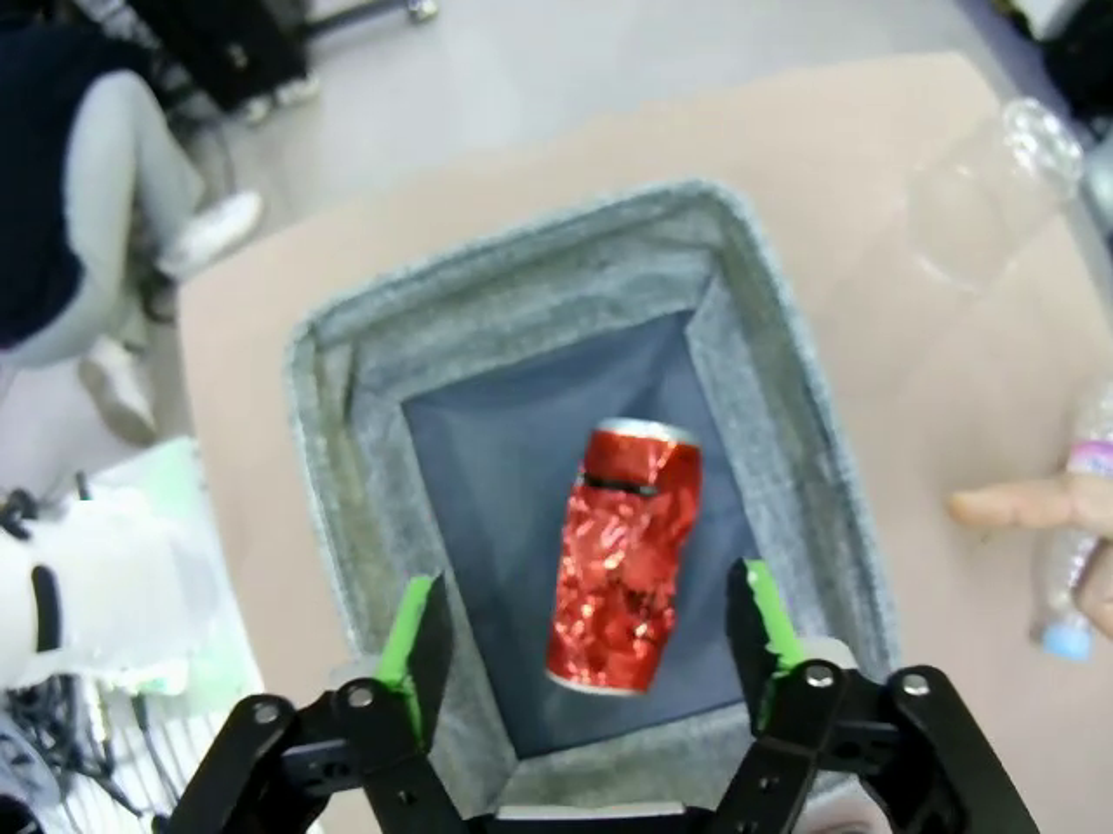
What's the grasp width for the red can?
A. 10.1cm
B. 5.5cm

B.

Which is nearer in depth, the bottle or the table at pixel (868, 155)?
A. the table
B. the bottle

B.

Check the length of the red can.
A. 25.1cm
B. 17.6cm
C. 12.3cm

C.

